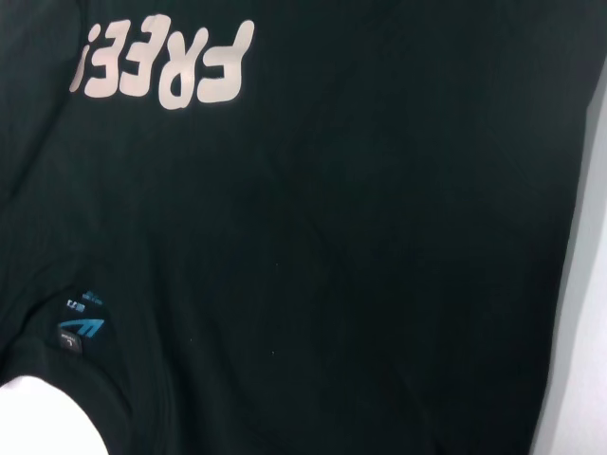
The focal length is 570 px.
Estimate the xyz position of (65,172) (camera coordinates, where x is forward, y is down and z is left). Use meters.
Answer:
(0.404, -0.039, 0.170)

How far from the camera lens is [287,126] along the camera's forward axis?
290 mm

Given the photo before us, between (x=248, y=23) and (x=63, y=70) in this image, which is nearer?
(x=248, y=23)

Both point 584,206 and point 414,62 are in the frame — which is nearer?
point 584,206

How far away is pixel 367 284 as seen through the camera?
24.8 cm

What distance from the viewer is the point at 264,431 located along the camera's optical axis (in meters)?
0.263

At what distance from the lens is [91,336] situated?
0.344 metres

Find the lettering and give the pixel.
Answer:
[165, 71]

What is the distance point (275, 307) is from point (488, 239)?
0.106m

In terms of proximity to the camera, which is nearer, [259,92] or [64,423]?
[259,92]

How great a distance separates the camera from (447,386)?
0.722 ft

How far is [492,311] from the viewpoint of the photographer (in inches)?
8.50

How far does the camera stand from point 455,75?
0.793 feet

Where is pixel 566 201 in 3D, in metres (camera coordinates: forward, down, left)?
(0.208, -0.010, -0.092)

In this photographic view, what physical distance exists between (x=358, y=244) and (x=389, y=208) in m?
0.021

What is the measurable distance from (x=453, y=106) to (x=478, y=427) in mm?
126

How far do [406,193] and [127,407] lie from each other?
0.192 metres

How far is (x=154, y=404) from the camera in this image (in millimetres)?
303
